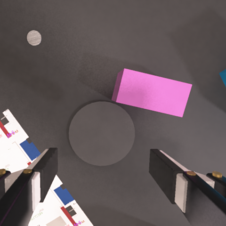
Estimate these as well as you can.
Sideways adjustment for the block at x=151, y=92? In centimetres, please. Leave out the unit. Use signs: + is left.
-5.7
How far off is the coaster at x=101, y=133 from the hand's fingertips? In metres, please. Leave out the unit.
0.091
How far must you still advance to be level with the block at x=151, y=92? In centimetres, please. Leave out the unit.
4.8
